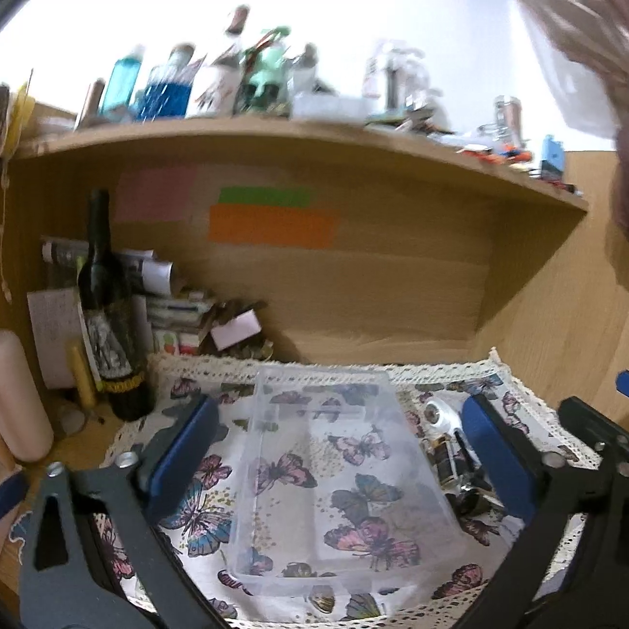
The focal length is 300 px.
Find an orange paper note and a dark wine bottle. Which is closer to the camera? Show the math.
Orange paper note: pixel (234, 223), depth ~ 43.5 cm
Dark wine bottle: pixel (105, 295), depth ~ 25.6 cm
Compare the depths: 25.6 < 43.5
Answer: dark wine bottle
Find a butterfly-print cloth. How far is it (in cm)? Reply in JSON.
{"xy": [196, 533], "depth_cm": 18.8}
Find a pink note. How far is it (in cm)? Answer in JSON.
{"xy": [151, 195], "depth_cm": 38.4}
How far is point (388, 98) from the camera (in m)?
0.365
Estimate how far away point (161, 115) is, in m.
0.210
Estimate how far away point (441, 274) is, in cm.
53.2
